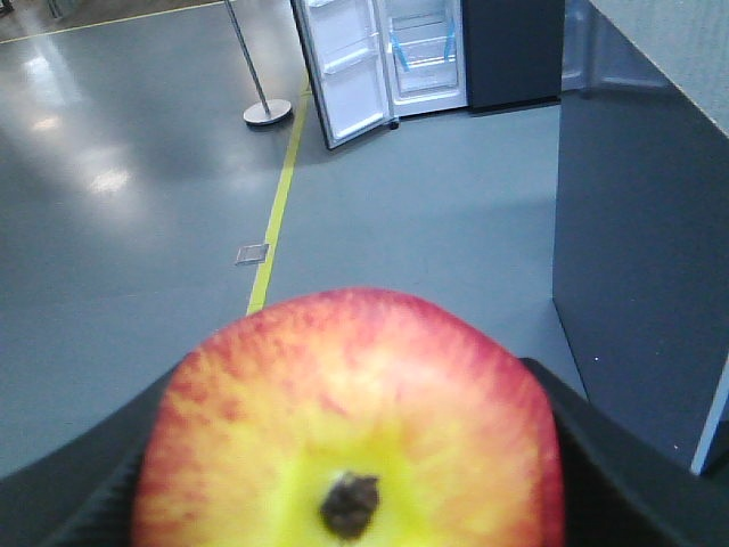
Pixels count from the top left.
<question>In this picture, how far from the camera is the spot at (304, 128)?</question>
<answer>approx. 113.8 in</answer>
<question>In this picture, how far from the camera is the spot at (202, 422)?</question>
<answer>approx. 3.2 in</answer>
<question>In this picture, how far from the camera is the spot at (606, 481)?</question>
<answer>approx. 3.0 in</answer>
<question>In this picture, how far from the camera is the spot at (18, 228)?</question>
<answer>approx. 103.4 in</answer>
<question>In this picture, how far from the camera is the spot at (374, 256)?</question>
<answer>approx. 78.0 in</answer>
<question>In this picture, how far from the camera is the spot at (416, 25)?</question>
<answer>approx. 111.9 in</answer>
